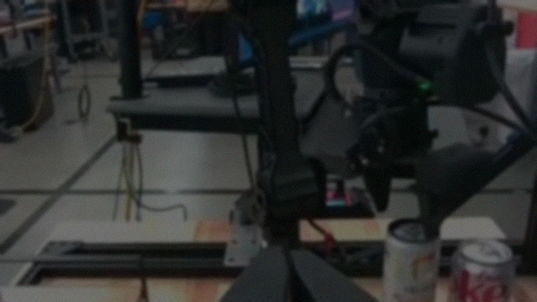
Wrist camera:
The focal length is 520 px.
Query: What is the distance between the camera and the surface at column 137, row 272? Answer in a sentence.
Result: The depth of the surface at column 137, row 272 is 75.6 cm.
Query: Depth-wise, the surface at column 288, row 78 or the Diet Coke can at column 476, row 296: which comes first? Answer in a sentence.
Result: Of the surface at column 288, row 78 and the Diet Coke can at column 476, row 296, the shallower in depth is the Diet Coke can at column 476, row 296.
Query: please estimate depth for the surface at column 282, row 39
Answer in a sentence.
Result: Looking through the camera, the surface at column 282, row 39 is about 66.5 cm away.
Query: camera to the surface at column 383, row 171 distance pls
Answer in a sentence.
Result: The z-distance from the camera to the surface at column 383, row 171 is 55.6 cm.
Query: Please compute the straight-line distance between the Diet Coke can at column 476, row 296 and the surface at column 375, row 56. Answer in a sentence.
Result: In the real scene, the Diet Coke can at column 476, row 296 and the surface at column 375, row 56 are separated by 29.1 cm, point to point.
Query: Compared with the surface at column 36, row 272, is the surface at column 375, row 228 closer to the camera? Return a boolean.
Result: false
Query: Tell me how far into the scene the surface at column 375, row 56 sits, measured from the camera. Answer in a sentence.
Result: Relative to the camera, the surface at column 375, row 56 sits at a depth of 47.4 cm.
